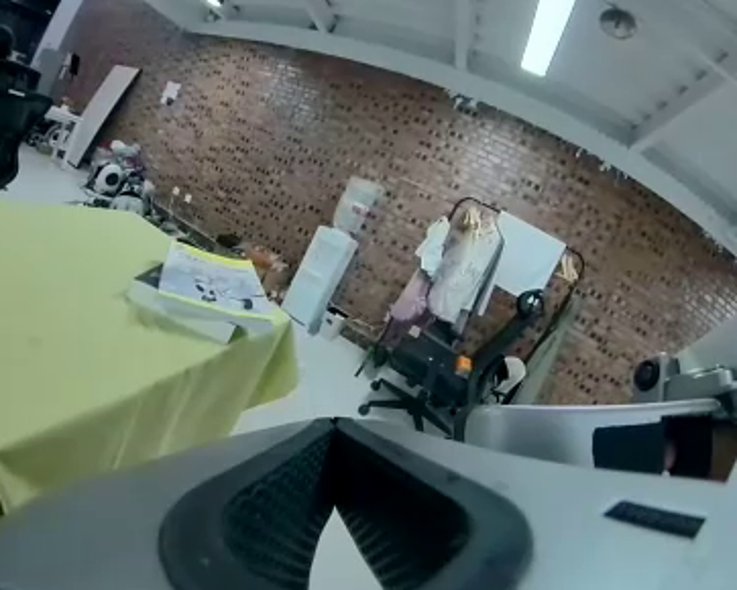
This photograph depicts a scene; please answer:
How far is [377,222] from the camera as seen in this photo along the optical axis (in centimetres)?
275.8

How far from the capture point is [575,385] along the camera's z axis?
2.50m

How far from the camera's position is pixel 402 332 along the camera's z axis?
260.7 centimetres

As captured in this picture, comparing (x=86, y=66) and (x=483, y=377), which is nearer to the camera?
(x=483, y=377)

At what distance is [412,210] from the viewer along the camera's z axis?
2.69 metres

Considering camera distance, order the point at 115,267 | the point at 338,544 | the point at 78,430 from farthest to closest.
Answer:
1. the point at 338,544
2. the point at 115,267
3. the point at 78,430

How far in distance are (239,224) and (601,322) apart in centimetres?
361.3

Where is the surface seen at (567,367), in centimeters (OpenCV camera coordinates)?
(174.8, 64.5, 250.3)

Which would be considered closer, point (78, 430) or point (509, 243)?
point (78, 430)

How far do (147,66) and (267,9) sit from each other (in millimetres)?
2149

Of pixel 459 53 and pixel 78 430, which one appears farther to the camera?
pixel 459 53

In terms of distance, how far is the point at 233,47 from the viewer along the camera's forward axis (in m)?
2.97

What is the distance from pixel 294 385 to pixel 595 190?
2.93 meters

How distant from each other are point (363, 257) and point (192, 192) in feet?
7.28

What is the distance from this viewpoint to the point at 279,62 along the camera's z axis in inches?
112.38

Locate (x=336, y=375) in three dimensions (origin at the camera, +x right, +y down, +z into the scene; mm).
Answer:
(-221, 585, 2190)

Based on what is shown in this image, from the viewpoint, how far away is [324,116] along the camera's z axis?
2.79m

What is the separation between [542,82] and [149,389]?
3.51m

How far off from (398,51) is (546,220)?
7.120ft

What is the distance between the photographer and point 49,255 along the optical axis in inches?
13.80

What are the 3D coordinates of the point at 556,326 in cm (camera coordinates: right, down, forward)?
(137.5, 24.0, 211.4)

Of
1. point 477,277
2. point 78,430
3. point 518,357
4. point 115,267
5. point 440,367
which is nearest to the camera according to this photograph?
point 78,430

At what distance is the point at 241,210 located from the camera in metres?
3.02
